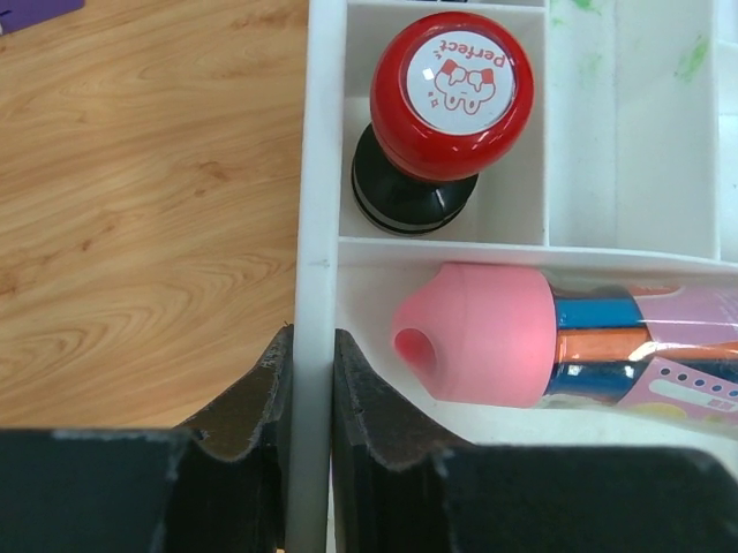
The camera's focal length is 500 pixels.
(1) Of the gripper's left or right sides in the wrist camera view, which one lacks the pink cap @ 473,327?
(A) right
(B) left
Solution: (B) left
(2) Which direction, left or right, would you tug the white tray @ 640,183 to get it nearer the middle of the image?
(A) left
(B) right
Solution: (A) left
(3) To line up the gripper with the pink cap @ 473,327, which way, right or left, should the pink cap @ 473,327 be moved in the camera's view?
(A) right
(B) left
Solution: (B) left
